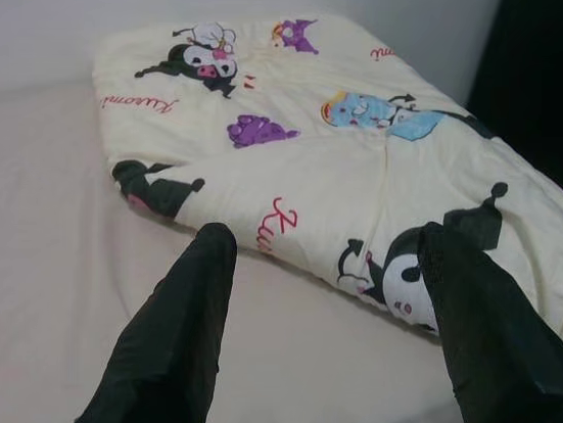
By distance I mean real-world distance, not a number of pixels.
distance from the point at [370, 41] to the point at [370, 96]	20.7 centimeters.
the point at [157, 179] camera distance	57.0 centimeters.
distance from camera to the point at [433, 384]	45.5 centimeters.
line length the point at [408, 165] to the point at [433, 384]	26.6 centimeters.
